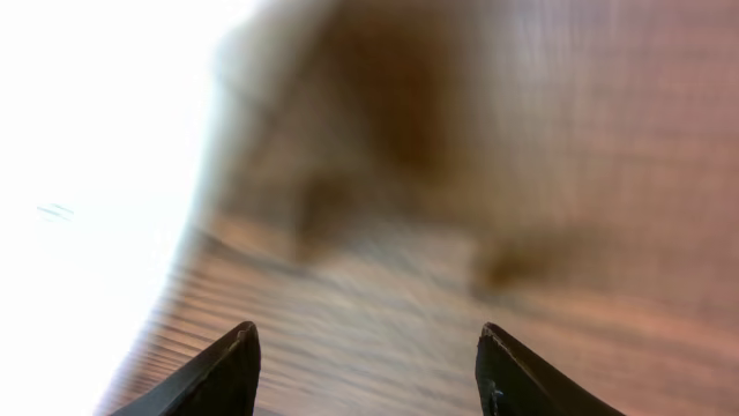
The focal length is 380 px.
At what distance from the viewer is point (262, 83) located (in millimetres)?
96

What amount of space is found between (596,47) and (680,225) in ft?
0.165

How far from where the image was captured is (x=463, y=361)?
4.56 inches

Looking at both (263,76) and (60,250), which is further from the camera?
(60,250)

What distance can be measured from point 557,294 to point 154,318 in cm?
12.9

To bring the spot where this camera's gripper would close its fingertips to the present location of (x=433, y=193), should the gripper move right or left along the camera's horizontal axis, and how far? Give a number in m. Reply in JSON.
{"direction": "right", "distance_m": 0.018}

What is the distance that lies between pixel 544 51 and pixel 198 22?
8.4 centimetres

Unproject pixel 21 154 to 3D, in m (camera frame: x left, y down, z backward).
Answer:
(0.105, -0.016, -0.113)

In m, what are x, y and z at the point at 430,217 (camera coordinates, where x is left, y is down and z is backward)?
(-0.017, 0.003, -0.102)

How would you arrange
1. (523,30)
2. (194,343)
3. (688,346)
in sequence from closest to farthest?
(523,30), (688,346), (194,343)

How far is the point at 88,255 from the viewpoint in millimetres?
123

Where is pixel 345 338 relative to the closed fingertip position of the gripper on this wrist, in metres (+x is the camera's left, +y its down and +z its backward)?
(0.006, 0.007, -0.024)

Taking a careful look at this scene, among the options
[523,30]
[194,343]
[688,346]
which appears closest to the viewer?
[523,30]

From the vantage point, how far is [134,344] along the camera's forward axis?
0.436 feet

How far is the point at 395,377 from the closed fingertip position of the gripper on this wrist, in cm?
3.5

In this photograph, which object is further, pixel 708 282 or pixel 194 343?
pixel 194 343

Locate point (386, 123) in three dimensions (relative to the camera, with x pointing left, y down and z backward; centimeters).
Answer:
(-0.5, -2.1, -9.5)

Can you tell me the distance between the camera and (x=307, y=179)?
103 mm

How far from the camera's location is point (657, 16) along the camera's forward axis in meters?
0.080

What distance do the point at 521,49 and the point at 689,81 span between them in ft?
0.125

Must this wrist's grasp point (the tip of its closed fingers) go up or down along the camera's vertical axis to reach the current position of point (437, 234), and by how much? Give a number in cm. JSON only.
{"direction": "up", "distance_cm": 2.7}

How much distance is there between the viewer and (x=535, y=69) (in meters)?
0.087

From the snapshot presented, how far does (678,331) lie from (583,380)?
0.096 ft

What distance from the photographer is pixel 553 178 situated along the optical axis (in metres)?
0.094

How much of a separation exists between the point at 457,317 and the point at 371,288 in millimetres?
27

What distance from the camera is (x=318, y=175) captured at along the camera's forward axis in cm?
10.2

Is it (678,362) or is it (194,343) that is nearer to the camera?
(678,362)
